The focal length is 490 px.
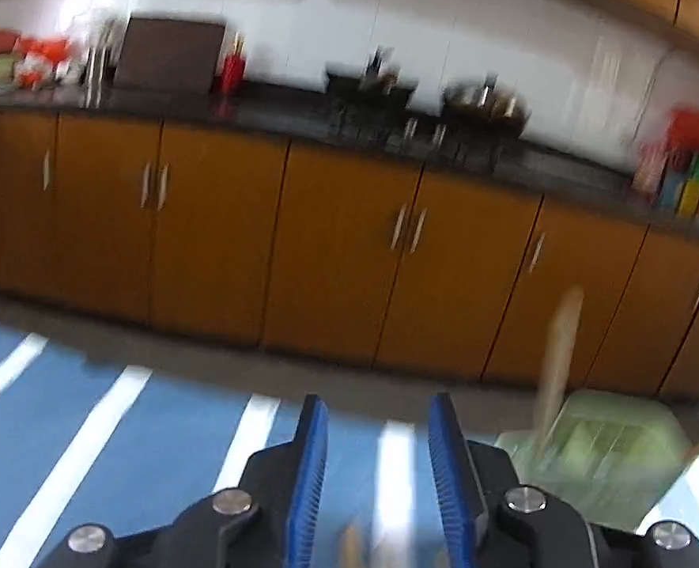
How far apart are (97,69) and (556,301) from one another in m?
1.890

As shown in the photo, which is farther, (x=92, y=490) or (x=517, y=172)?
(x=517, y=172)

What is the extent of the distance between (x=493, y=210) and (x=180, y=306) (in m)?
1.001

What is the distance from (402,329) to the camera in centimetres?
151.9

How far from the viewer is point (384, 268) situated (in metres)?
1.426

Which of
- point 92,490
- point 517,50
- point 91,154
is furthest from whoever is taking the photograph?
point 517,50

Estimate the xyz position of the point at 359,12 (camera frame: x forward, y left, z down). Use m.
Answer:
(1.610, -0.024, -1.010)

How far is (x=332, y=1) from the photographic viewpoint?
5.239ft

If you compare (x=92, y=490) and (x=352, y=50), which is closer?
(x=92, y=490)

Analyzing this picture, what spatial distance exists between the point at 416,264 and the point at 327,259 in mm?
260

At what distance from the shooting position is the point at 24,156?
126.9 centimetres

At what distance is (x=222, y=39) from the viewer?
162.1 cm

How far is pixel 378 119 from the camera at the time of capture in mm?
1488

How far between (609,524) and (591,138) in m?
1.884

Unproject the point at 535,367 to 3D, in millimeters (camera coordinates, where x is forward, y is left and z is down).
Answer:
(1577, -641, 288)

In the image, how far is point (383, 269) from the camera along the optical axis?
142.7cm

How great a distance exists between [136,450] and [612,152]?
204.8cm

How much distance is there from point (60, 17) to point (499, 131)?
1.852 m

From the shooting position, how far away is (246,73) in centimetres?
170.4

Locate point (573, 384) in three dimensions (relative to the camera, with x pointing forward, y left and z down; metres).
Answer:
(1.603, -0.808, 0.362)

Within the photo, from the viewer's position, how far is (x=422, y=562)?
317 millimetres

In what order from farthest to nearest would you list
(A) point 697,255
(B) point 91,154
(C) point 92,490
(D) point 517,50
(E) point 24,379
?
(D) point 517,50 → (A) point 697,255 → (B) point 91,154 → (E) point 24,379 → (C) point 92,490

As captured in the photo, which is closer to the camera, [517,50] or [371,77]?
[371,77]
